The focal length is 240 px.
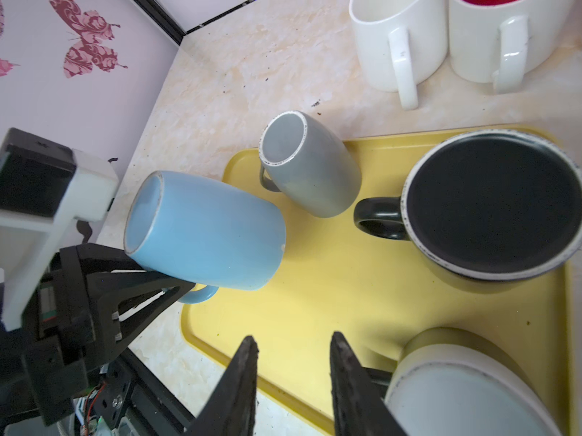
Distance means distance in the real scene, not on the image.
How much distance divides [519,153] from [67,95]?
2.597 ft

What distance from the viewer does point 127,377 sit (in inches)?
14.99

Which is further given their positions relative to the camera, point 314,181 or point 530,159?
point 314,181

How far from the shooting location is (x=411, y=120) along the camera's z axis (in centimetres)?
26.8

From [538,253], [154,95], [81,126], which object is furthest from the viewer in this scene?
[154,95]

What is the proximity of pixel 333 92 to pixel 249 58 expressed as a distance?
0.802 ft

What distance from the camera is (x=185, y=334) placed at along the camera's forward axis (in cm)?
34.3

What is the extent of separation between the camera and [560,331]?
16.7 centimetres

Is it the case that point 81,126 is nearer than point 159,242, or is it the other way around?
point 159,242

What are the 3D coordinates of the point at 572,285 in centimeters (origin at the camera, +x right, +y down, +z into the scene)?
(19.5, 4.3, 16.9)

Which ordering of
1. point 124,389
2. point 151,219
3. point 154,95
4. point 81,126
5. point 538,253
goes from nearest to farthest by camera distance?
point 538,253 → point 151,219 → point 124,389 → point 81,126 → point 154,95

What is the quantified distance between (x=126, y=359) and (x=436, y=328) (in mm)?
455

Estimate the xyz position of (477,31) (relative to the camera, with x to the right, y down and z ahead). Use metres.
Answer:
(0.153, -0.143, 0.195)

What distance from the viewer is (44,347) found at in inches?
5.19

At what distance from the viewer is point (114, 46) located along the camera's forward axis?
598 mm

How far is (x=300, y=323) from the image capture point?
268 mm

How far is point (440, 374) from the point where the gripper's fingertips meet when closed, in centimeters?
7.5

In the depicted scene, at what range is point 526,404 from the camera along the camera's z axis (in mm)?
100

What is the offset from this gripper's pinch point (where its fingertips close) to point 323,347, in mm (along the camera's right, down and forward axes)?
(31, 73, 152)

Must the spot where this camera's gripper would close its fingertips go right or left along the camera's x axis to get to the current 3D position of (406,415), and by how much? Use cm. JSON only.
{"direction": "right", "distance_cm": 5.4}

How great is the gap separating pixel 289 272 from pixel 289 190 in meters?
0.10

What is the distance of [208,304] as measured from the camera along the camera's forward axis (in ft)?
1.14

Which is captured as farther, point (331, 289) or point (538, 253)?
point (331, 289)

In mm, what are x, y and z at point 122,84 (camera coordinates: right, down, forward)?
(-436, -321, 623)

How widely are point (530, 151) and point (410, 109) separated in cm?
16.7

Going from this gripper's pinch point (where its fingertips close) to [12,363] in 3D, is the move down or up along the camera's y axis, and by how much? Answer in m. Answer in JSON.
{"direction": "down", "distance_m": 0.030}

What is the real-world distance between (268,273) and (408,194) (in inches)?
4.79
